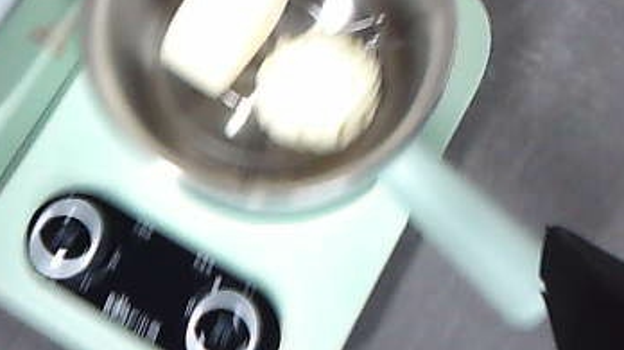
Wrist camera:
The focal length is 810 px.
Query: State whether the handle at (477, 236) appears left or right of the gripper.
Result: right
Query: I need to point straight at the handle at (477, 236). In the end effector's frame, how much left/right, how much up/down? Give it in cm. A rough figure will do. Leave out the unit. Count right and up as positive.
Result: 9, -11
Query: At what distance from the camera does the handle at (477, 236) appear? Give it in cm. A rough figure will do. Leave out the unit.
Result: 32
